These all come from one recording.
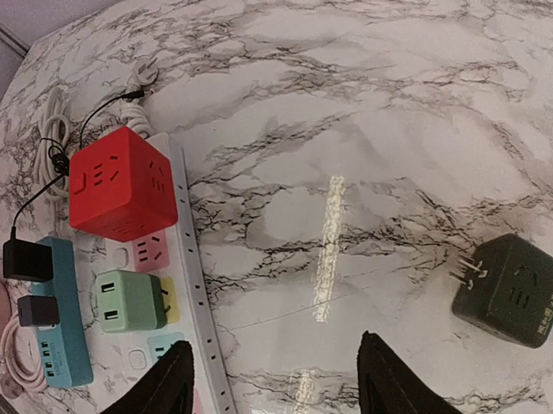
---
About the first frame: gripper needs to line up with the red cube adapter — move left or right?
left
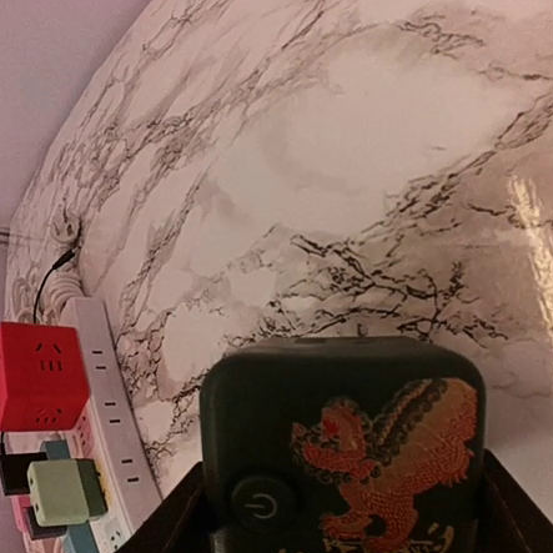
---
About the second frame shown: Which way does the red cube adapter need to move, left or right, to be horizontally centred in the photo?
right
